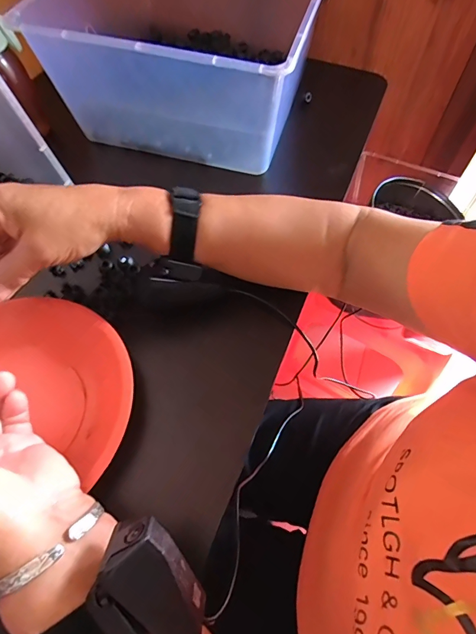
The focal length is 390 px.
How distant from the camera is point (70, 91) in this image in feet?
1.462

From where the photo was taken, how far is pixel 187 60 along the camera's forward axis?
35.4 cm

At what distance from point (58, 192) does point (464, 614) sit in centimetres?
35.9

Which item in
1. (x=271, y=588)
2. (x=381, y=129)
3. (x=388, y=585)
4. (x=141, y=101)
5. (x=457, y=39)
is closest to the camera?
(x=388, y=585)

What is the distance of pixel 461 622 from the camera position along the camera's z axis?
18.5 cm

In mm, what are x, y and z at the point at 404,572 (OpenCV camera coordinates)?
(98, 149, 230)

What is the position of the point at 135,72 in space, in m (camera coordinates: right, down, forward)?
(-0.104, -0.250, 0.391)

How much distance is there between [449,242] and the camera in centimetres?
25.0

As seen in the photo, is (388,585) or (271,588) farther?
(271,588)

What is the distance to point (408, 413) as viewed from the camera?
0.412 m

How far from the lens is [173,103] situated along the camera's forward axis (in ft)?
1.371

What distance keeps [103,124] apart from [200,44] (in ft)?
0.766

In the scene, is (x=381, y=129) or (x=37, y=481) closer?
(x=37, y=481)

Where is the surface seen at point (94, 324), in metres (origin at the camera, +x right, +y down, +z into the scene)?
(-0.127, 0.006, 0.355)

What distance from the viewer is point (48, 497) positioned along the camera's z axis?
0.234 m

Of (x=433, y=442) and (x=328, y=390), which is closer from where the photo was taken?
(x=433, y=442)

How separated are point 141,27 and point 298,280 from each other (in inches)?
20.04

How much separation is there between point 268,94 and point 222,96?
0.161 ft

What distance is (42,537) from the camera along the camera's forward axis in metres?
0.218

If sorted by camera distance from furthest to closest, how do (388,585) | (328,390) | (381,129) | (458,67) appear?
1. (328,390)
2. (381,129)
3. (458,67)
4. (388,585)

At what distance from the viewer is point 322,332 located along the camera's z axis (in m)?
0.904

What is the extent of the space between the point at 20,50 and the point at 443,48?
2.131ft

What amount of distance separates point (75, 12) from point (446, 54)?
0.599m
